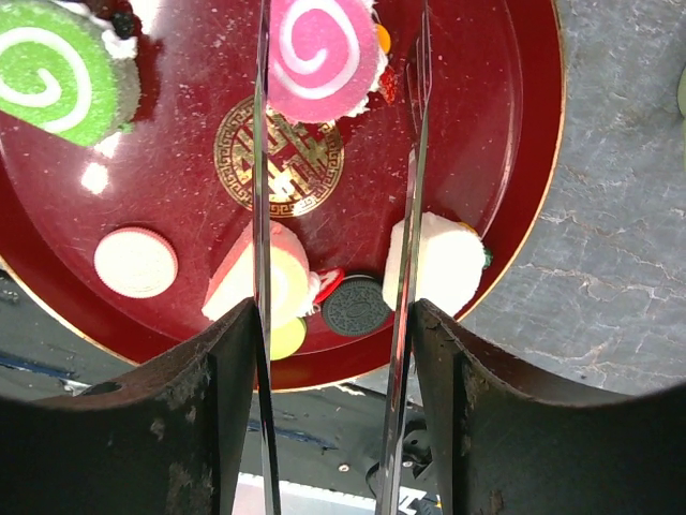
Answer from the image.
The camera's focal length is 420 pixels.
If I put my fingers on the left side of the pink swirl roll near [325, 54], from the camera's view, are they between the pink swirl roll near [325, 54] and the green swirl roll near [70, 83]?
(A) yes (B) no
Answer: A
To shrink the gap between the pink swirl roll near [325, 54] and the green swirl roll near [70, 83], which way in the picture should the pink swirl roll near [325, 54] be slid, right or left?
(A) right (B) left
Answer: B
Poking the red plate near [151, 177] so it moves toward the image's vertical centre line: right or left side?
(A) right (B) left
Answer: B
